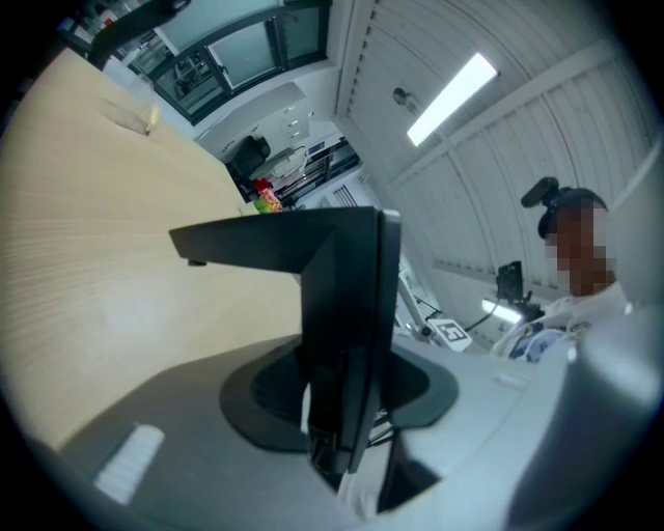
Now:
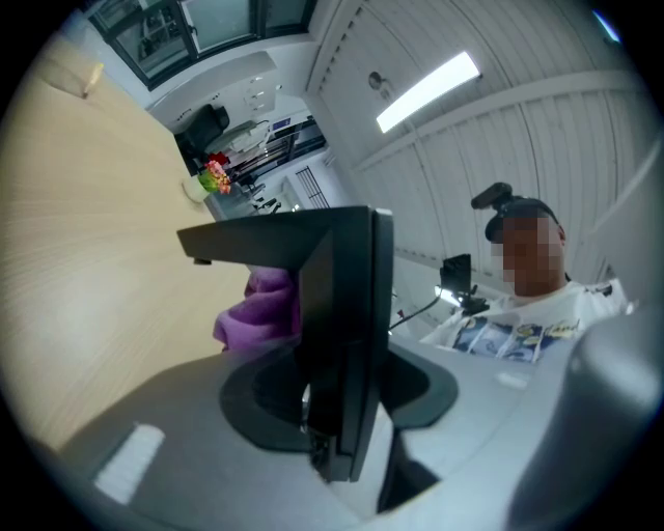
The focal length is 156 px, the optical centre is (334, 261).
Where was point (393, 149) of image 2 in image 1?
[428, 161]
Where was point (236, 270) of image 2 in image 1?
[289, 285]
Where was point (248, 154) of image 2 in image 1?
[289, 178]
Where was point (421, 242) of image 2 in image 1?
[466, 253]
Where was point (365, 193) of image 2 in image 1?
[404, 206]
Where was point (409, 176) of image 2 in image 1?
[447, 186]
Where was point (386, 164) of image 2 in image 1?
[422, 176]
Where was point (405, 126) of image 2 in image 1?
[436, 136]
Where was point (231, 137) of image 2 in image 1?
[273, 164]
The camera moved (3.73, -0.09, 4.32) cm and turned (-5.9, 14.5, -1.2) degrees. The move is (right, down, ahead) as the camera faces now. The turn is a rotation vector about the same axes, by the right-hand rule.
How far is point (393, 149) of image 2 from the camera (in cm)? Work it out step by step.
In image 1: (428, 161)
Lens distortion: too large to triangulate
Estimated depth ≈ 163.9 cm
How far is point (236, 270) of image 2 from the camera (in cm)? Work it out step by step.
In image 1: (289, 285)
Lens distortion: too large to triangulate
Estimated depth ≈ 64.4 cm
